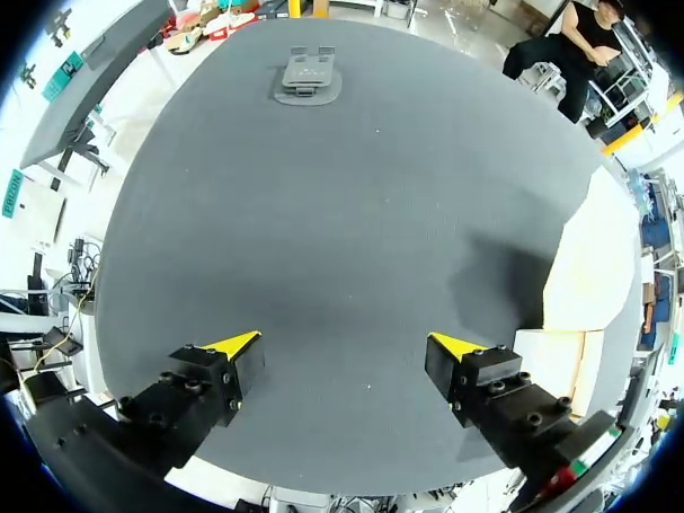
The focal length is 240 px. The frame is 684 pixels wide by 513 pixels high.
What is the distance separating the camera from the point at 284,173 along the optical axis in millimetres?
216

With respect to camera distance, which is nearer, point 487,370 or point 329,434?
point 487,370

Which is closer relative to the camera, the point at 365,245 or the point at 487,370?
the point at 487,370

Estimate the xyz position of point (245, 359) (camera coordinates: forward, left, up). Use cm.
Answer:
(8.7, 4.1, -4.3)

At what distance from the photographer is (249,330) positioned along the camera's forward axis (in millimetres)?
192

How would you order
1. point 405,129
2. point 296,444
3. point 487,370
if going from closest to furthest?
point 487,370
point 296,444
point 405,129

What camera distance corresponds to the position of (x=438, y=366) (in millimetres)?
88

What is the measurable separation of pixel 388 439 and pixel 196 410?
206mm

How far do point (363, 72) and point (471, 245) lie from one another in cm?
25.7

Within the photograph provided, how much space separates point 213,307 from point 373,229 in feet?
0.537

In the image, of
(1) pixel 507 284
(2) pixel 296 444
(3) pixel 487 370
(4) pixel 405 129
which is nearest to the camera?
(3) pixel 487 370

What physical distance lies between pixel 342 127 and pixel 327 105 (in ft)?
0.131

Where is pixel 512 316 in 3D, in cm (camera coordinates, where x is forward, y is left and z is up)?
(20.6, -18.5, -6.7)

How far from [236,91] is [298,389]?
34.9 cm

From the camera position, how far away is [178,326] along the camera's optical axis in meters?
0.187

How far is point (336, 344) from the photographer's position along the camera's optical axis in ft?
0.637

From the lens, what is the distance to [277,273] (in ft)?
0.660

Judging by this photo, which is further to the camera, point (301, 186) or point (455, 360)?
point (301, 186)

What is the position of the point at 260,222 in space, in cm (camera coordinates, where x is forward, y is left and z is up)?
(20.7, 7.4, 3.1)

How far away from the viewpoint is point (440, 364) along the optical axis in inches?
3.43

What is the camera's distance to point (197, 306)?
19.2 centimetres

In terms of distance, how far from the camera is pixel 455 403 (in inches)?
2.82

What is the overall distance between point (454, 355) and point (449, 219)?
17.2cm
